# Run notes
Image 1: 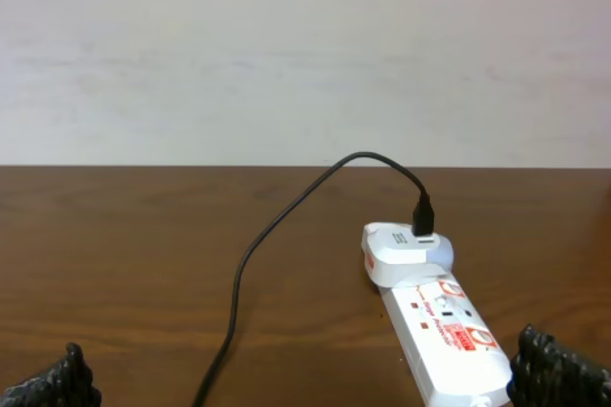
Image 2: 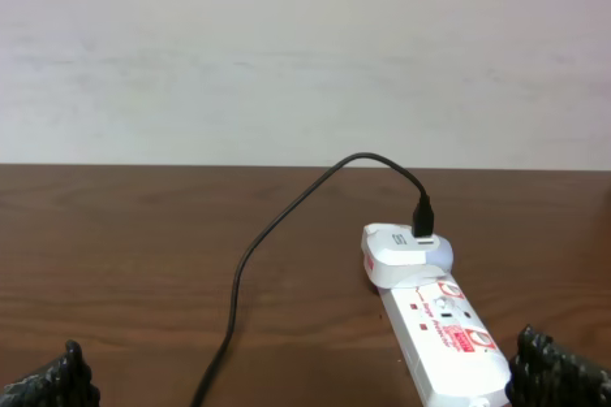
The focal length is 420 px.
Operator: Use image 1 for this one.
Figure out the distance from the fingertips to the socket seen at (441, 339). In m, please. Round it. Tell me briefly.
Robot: Looks like 0.23 metres.
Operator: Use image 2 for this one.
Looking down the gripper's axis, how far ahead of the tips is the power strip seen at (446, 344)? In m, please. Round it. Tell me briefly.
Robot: Roughly 0.16 metres ahead of the tips.
